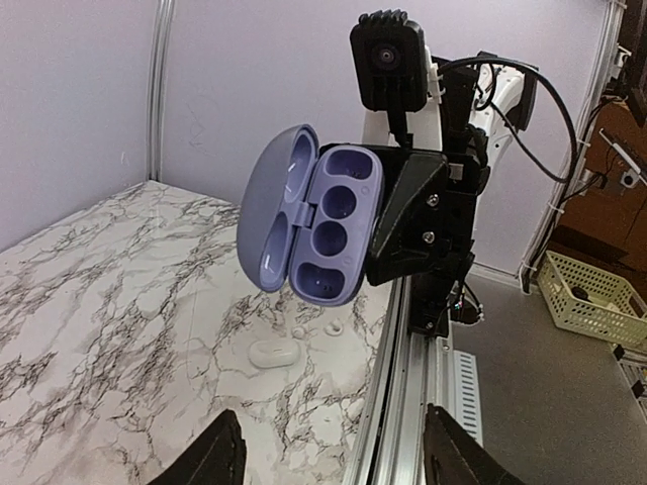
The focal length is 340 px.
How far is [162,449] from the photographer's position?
27.8cm

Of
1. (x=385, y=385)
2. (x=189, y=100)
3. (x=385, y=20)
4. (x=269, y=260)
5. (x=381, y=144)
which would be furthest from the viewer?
(x=189, y=100)

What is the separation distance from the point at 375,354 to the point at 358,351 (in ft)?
0.083

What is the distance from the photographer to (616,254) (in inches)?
64.81

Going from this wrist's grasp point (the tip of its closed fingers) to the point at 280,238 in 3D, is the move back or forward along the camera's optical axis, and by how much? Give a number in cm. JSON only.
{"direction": "forward", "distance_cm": 2.6}

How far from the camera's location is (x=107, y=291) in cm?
45.4

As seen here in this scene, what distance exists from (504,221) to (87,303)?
0.823m

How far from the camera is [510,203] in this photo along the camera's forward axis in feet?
2.239

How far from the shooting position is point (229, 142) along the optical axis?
2.604 ft

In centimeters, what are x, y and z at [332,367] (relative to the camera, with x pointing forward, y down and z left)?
(42.9, 15.4, -0.3)

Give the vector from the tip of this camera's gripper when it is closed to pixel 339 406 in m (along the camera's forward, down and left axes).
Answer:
(0.283, 0.133, -0.010)

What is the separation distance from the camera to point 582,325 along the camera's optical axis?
57.0cm

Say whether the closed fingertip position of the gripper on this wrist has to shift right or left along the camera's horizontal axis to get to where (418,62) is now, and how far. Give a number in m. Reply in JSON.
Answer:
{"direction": "right", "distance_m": 0.043}

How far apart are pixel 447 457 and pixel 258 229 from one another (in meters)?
0.090

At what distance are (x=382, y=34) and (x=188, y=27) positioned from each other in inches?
31.53

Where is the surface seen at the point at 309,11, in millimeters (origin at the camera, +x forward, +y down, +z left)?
(613, -512, 43)

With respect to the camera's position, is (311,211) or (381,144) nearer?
(311,211)

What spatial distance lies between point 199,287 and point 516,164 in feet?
2.185

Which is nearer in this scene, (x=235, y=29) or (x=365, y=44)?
(x=365, y=44)

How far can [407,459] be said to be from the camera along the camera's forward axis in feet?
1.061

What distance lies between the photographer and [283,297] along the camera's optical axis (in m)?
0.537

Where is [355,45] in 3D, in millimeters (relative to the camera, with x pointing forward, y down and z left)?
(153, -104, -13)

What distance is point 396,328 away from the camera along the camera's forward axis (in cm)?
52.0

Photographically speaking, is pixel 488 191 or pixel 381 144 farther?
pixel 488 191

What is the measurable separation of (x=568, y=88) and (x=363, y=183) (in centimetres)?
70.9

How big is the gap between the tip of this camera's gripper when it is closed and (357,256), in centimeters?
5.8

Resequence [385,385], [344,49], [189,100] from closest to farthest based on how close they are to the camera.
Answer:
1. [385,385]
2. [344,49]
3. [189,100]
